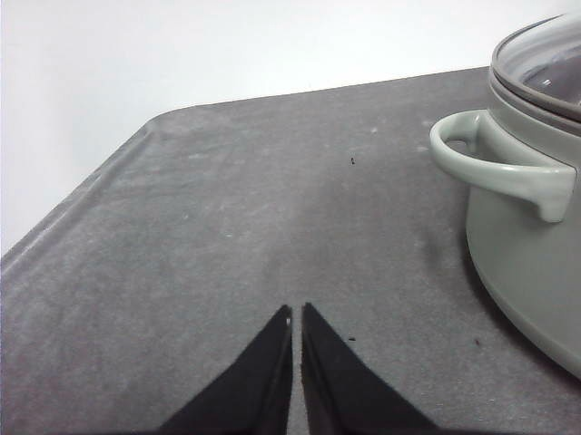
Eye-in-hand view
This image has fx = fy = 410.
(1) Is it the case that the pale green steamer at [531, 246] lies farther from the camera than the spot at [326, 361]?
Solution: Yes
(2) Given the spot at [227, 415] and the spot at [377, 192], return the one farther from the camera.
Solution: The spot at [377, 192] is deeper.
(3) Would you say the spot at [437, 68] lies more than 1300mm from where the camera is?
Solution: No
